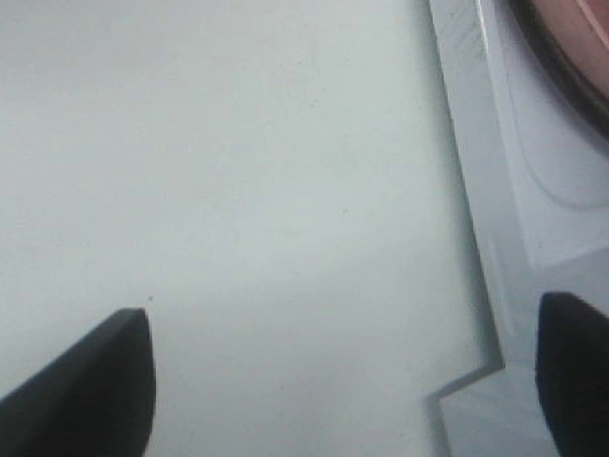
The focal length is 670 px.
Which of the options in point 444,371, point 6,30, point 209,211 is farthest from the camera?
point 444,371

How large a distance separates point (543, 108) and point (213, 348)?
0.496 ft

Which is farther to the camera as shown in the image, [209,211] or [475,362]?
[475,362]

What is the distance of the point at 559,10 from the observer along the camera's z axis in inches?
8.25

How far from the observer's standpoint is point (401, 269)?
27.9cm

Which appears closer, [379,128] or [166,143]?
[166,143]

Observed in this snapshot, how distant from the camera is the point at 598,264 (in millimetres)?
243

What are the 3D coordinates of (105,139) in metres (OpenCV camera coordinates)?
(-0.067, -0.031, 0.231)

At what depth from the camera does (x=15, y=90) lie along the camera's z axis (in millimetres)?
220

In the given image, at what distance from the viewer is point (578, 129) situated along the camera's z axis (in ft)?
0.83

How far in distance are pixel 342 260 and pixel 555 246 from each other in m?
0.08

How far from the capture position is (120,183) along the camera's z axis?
0.23m

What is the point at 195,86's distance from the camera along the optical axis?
0.24 m

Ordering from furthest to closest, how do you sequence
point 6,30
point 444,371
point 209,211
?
point 444,371 > point 209,211 > point 6,30

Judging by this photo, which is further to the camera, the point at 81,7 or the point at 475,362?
the point at 475,362

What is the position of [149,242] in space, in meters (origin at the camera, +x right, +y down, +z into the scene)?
(-0.054, 0.005, 0.239)

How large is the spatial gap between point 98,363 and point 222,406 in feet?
0.51

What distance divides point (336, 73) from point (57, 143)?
0.352ft

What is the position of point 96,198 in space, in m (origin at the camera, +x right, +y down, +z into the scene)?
(-0.070, -0.010, 0.231)

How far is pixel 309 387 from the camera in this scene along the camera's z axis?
0.27m

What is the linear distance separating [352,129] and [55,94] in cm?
11.0

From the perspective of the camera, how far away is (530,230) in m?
0.24
